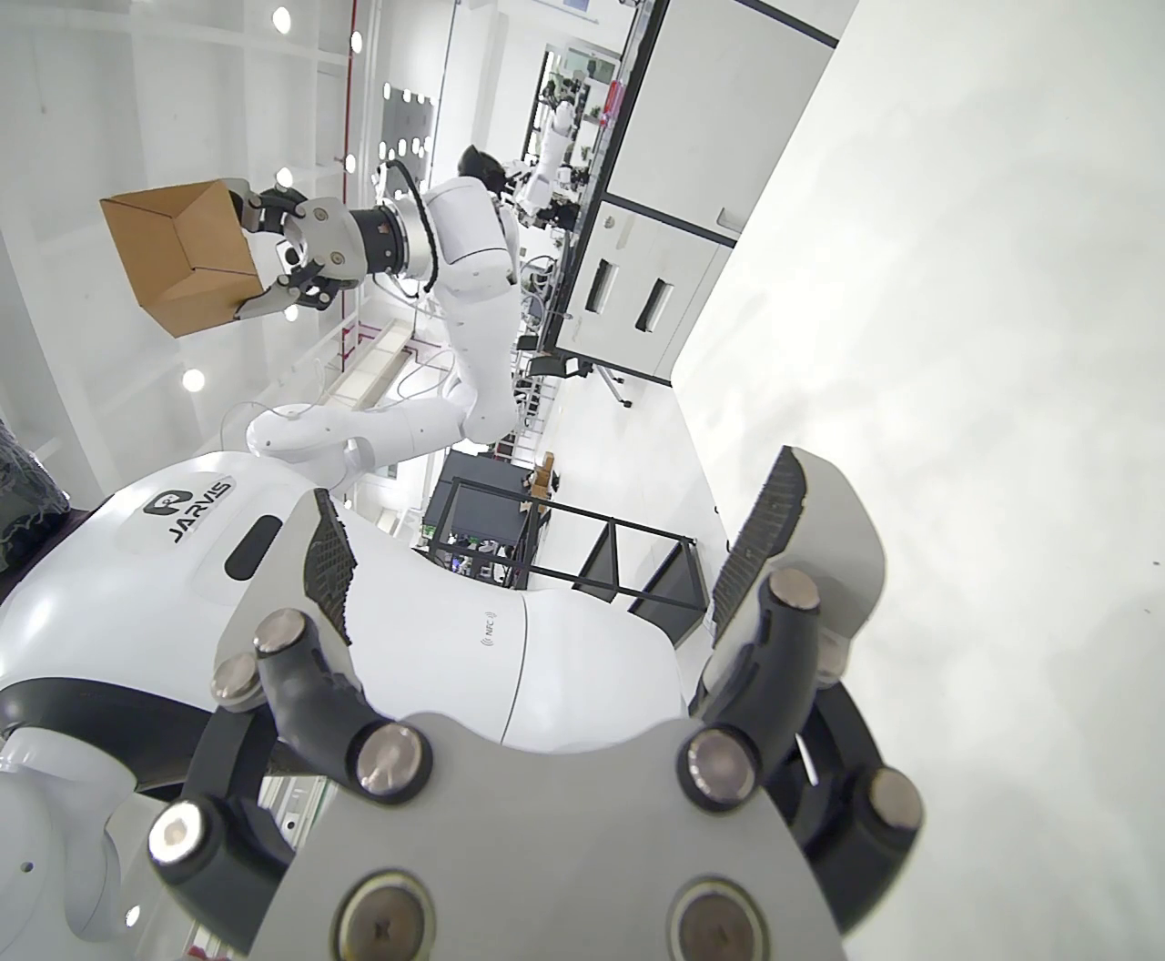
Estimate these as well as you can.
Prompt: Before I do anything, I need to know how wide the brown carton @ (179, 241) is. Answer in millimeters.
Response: 81 mm

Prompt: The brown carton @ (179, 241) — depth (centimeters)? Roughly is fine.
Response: 30 cm

